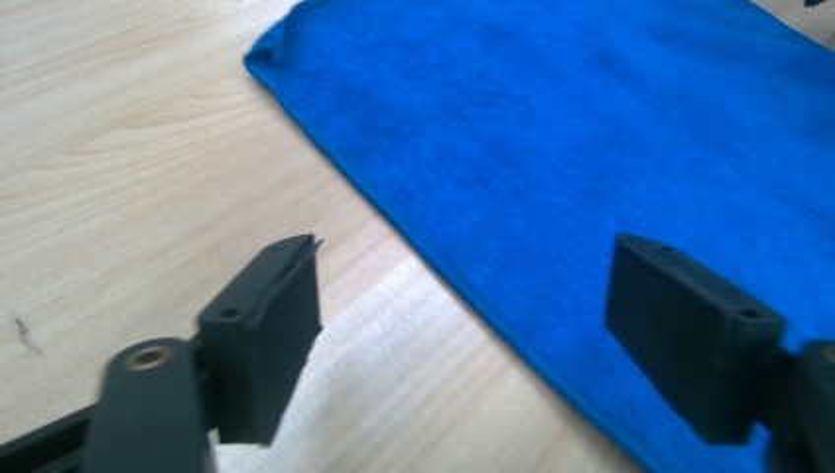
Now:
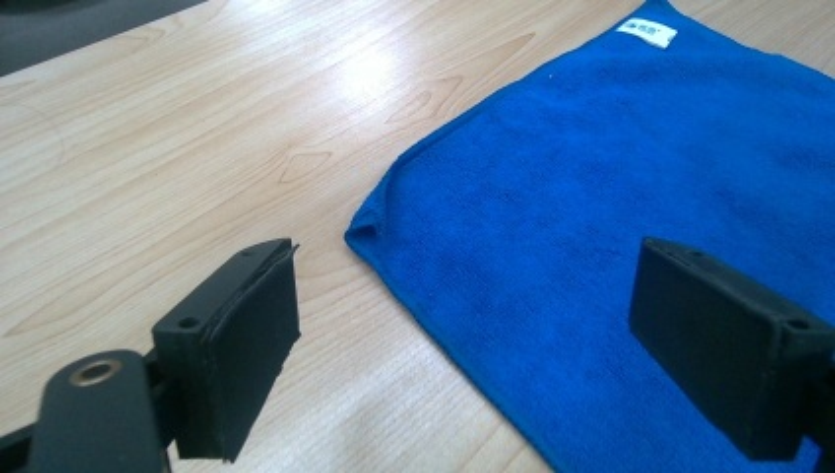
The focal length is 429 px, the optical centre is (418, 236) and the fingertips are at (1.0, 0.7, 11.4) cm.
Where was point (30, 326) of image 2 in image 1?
out of view
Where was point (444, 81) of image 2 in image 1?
out of view
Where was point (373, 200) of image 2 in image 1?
[272, 27]
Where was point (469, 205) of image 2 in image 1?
[370, 50]
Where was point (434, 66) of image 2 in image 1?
out of view
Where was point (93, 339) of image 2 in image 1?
out of view
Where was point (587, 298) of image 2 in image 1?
[469, 127]
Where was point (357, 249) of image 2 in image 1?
[255, 73]
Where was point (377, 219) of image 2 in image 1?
[274, 43]
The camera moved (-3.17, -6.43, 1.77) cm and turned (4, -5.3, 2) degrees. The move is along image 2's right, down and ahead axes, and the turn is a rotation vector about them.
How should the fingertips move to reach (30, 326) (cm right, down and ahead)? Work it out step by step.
Match in image 1: out of view, so can't triangulate
Depth ~ 17.4 cm
Right of the camera ~ -15.9 cm
Down from the camera ~ 3.7 cm
Offset = (right, down, depth) - fingertips = (-15.9, 3.7, 17.4) - (1.0, 0.7, 11.4) = (-16.9, 3.0, 6.0) cm
Between the fingers? no
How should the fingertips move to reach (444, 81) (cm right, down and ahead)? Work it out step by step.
Match in image 1: out of view, so can't triangulate
Depth ~ 26.4 cm
Right of the camera = (x - centre x) * depth / focal length = (444 - 418) * 26.4 / 429 = 1.6 cm
Down from the camera = (y - centre y) * depth / focal length = (81 - 236) * 26.4 / 429 = -9.5 cm
Offset = (right, down, depth) - fingertips = (1.6, -9.5, 26.4) - (1.0, 0.7, 11.4) = (0.6, -10.2, 15.0) cm
Between the fingers? no
